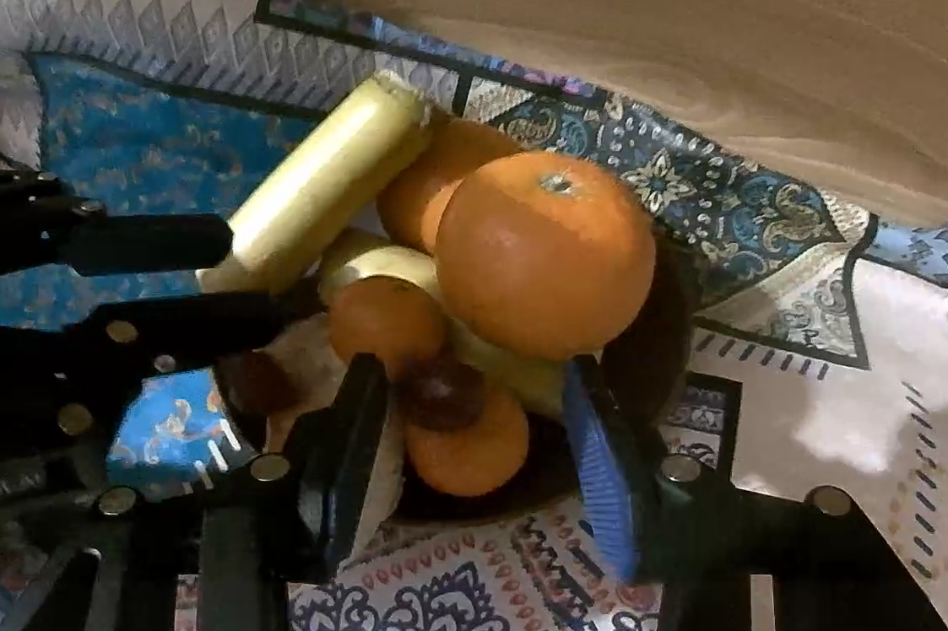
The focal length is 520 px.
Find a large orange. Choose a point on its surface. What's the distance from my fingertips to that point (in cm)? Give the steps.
Where the fingertips would meet: at (476, 387), depth ≈ 12.9 cm
Large orange: at (544, 257), depth ≈ 12.9 cm
Forward = object depth - fingertip depth = 12.9 - 12.9 = 0.0 cm
Right of the fingertips ≈ 1.7 cm
Down from the fingertips ≈ -3.3 cm
Straight-line distance = √(forward² + right² + down²) = √(0.0² + 1.7² + (-3.3)²) = 3.7 cm
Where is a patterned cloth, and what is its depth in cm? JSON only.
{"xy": [872, 356], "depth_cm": 19.4}
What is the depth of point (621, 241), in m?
0.131
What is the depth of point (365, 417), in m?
0.096
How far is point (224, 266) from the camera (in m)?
0.175
